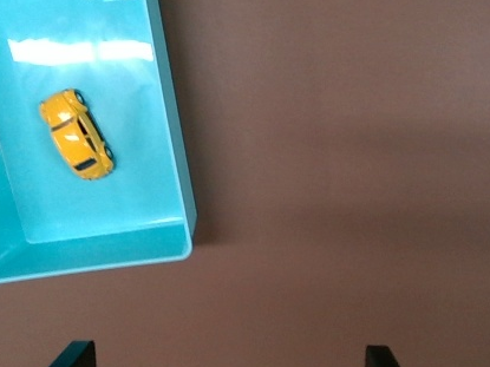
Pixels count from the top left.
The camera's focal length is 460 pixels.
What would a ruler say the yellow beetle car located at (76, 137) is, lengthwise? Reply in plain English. The real-world length of the yellow beetle car located at (76, 137) comes to approximately 10.3cm.
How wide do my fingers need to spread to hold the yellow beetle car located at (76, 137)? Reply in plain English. In reality, the yellow beetle car located at (76, 137) is 4.9cm wide.
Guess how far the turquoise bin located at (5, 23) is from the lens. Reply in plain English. The estimated depth of the turquoise bin located at (5, 23) from the camera is 51.2cm.
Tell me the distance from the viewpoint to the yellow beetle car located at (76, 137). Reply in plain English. The camera sees the yellow beetle car located at (76, 137) at a depth of 51.0cm.
